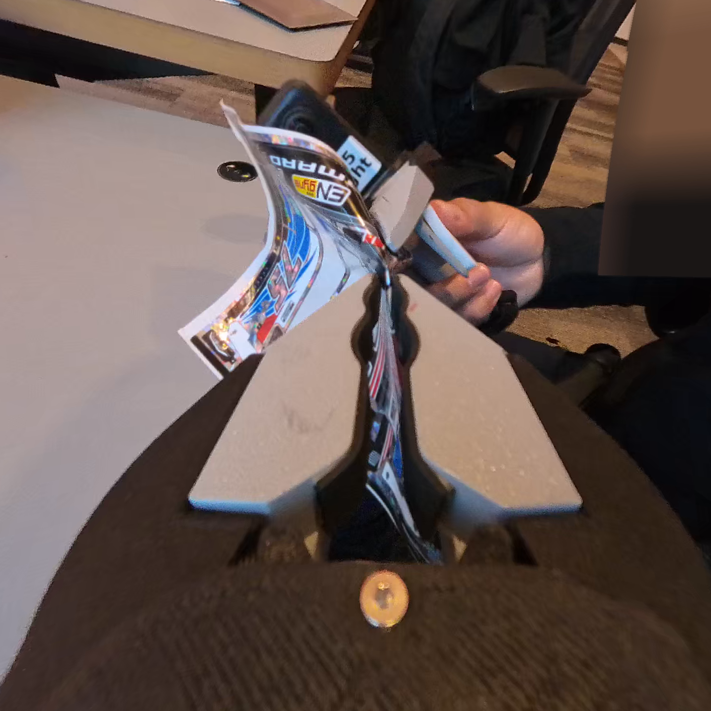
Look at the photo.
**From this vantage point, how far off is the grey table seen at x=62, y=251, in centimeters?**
27.8 cm

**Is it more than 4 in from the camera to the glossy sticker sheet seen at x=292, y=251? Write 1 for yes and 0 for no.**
1

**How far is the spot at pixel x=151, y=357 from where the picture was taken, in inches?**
9.5 in

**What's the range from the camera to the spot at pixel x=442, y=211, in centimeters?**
19.7 cm

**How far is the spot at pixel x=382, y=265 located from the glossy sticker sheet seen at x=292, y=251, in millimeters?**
42 mm

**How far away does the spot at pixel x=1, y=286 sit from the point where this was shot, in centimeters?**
25.6 cm

